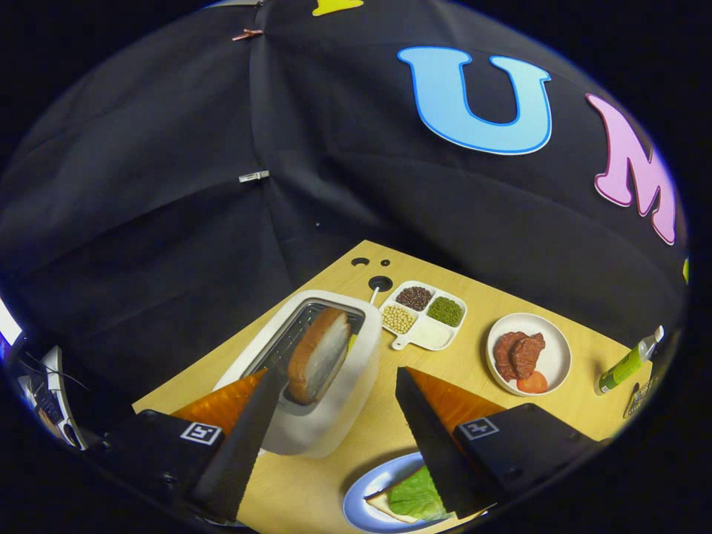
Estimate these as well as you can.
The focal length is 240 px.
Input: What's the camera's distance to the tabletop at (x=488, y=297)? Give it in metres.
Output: Around 0.493 metres.
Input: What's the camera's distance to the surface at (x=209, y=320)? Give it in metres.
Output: Around 0.717 metres.
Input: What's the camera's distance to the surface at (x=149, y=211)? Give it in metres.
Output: Around 0.453 metres.
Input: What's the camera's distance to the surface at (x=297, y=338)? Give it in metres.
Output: Around 0.242 metres.
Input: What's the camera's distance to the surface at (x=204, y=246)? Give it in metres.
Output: Around 0.642 metres.
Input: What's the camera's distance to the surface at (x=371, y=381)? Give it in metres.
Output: Around 0.284 metres.
